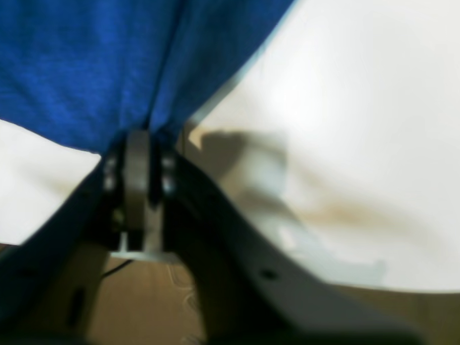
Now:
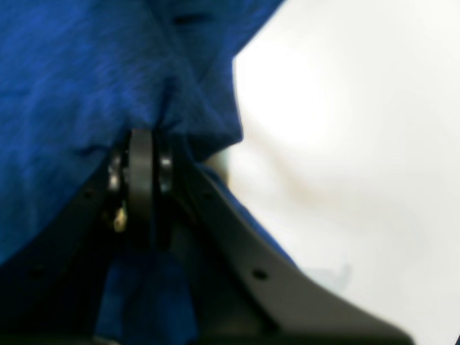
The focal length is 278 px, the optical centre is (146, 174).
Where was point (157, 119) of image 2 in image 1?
moved
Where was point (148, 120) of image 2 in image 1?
moved
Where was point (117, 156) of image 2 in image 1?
on the gripper
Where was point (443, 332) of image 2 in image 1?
out of view
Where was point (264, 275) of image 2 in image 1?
on the gripper
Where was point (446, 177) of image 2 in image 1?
out of view
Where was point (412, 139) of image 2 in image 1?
out of view
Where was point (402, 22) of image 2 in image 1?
out of view
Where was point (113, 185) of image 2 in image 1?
on the gripper
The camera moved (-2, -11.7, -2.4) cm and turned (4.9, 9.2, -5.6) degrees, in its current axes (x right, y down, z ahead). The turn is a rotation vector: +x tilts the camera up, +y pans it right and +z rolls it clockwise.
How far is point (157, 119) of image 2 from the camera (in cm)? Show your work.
Match in image 1: it moved, so can't triangulate
Depth ≈ 11.8 cm
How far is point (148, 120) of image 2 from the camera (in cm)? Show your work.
Match in image 1: it moved, so can't triangulate
Depth ≈ 11.8 cm
